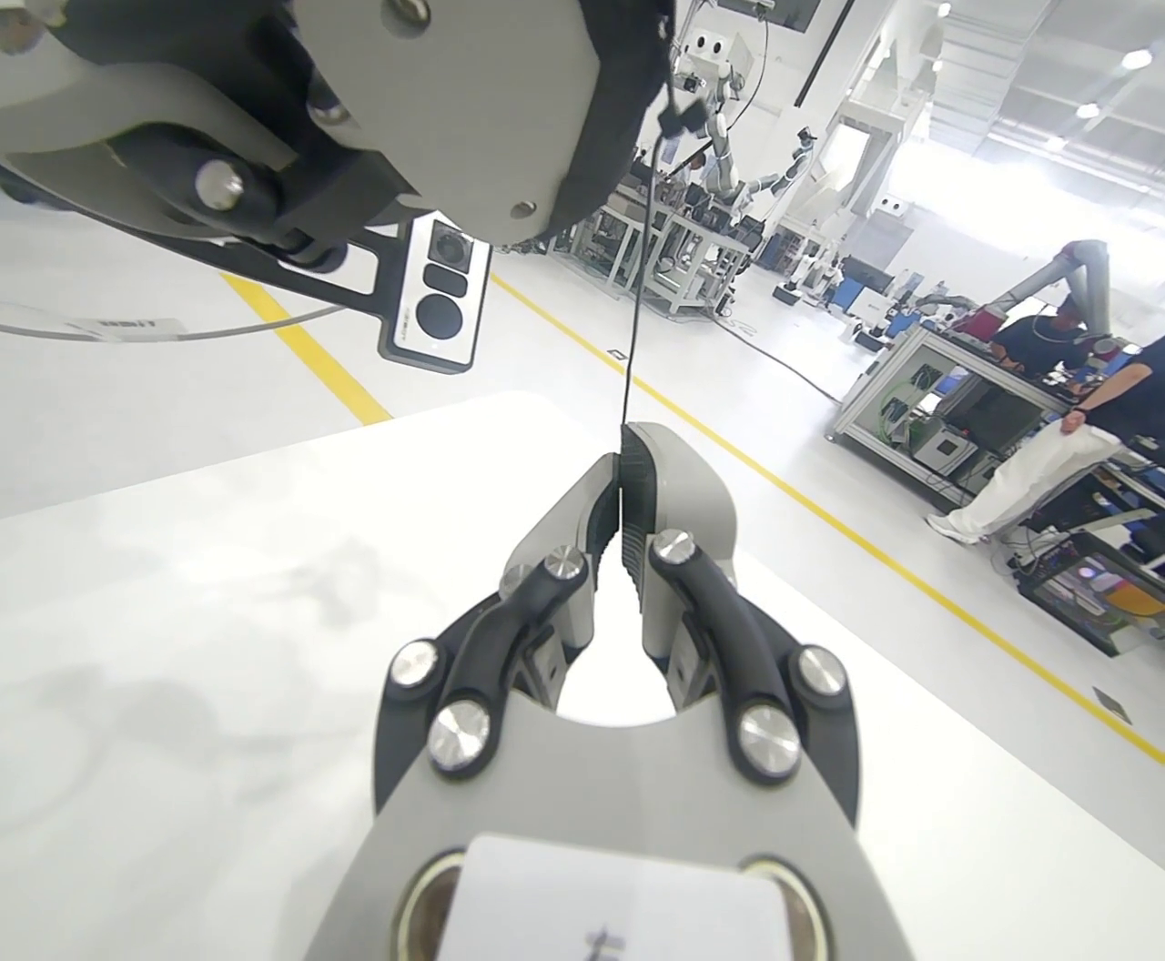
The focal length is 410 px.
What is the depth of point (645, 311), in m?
3.783
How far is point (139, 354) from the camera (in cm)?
121.0
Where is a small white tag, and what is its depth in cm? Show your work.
Position in the image: (528, 899)
Endpoints: (454, 898), (781, 898)
Apparent span = 781 - 454 = 327 px
Physical span: about 3.6 cm
Depth = focal length * physical span / apparent span = 410 * 3.6 / 327 = 4.5 cm
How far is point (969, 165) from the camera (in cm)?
524.3
